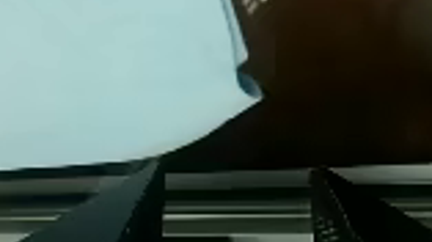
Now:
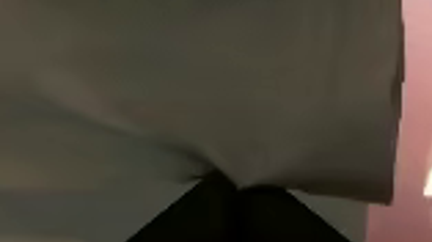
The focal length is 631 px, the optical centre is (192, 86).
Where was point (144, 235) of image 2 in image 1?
on the gripper
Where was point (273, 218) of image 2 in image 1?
on the gripper
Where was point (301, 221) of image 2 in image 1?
on the gripper
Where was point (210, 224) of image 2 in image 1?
on the gripper
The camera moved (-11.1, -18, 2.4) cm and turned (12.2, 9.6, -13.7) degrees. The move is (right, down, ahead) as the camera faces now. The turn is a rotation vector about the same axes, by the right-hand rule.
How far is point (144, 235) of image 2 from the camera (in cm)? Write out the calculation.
In image 1: it moves with the camera, so can't triangulate
Estimated depth ≈ 11.5 cm
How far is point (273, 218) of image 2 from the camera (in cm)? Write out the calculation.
In image 1: it moves with the camera, so can't triangulate
Estimated depth ≈ 12.7 cm
